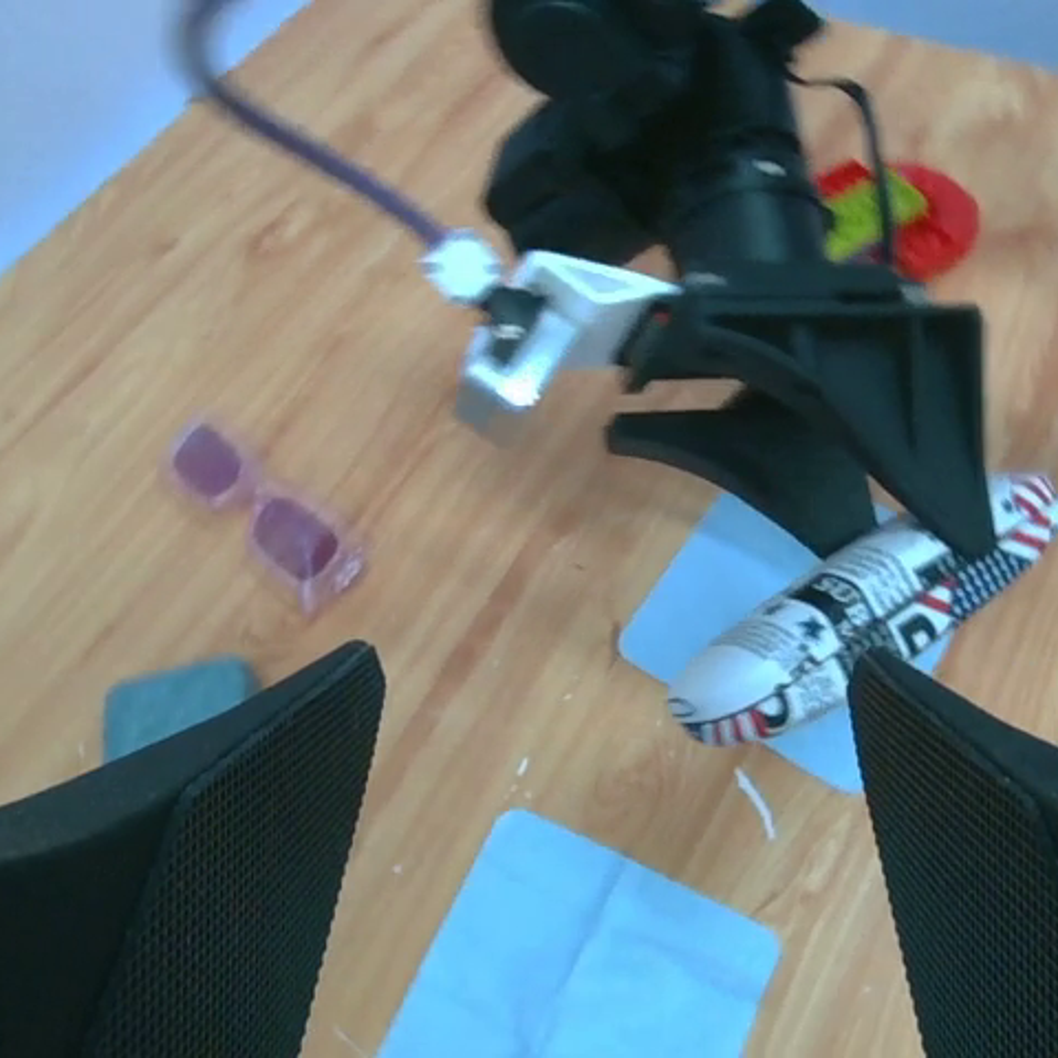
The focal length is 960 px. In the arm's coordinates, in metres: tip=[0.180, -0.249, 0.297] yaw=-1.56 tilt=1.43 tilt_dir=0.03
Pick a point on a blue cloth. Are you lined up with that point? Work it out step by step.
Blue cloth: pixel (587, 964)
Where the gripper would land if lowered straight down: (671, 953)
Offset right in the picture ≈ -0.034 m
Offset up in the picture ≈ -0.005 m
Picture right, in the arm's axes = (cos(yaw), sin(yaw)) = (cos(-1.56), sin(-1.56)) = (0.011, -1.000)
Picture up, in the arm's axes = (-sin(yaw), cos(yaw)) = (1.000, 0.011)
Move = offset right × picture right + offset up × picture up = -0.034 × (0.011, -1.000) + (-0.005) × (1.000, 0.011) = (-0.005, 0.034) m
Goal = tip + move = (0.180, -0.249) + (-0.005, 0.034) = (0.175, -0.215) m
Distance to move = √((-0.005)² + 0.034²) = 0.034 m
Lined up (within 0.02 m)? 0.034 ≥ 0.02, so no
